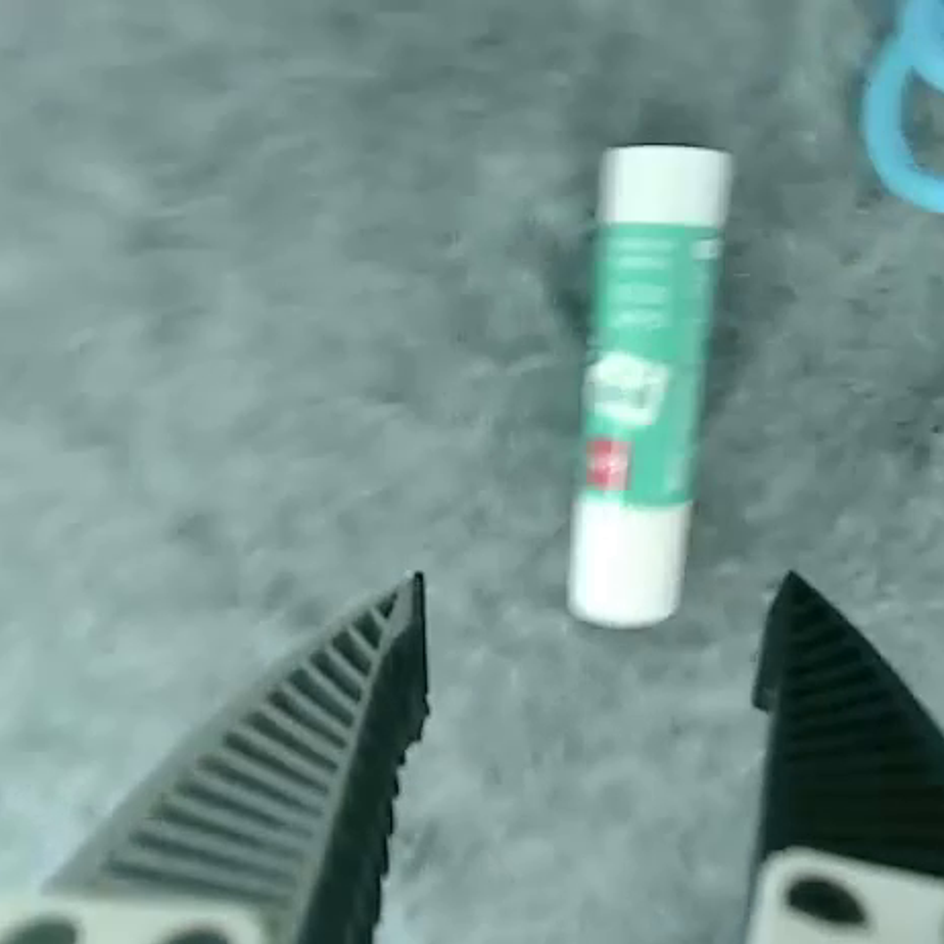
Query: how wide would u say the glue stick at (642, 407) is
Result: 21mm
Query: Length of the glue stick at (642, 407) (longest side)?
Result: 83mm
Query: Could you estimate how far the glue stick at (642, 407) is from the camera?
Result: 159mm
